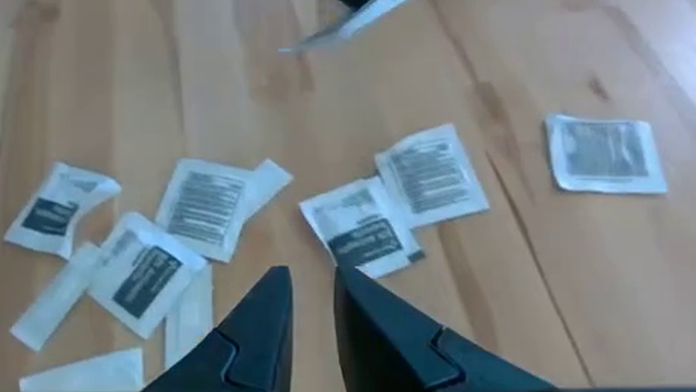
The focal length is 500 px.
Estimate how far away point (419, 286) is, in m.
0.252
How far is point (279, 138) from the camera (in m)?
0.304
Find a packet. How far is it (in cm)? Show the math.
Pixel: (74, 189)
Edges: (35, 250), (91, 171)
Size in the image = sqrt((91 - 35)**2 + (250 - 171)**2) = 97 px
Real size ~ 5.6 cm
Distance = focal length * real size / size in the image = 500 * 5.6 / 97 = 28.9 cm
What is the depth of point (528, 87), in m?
0.308
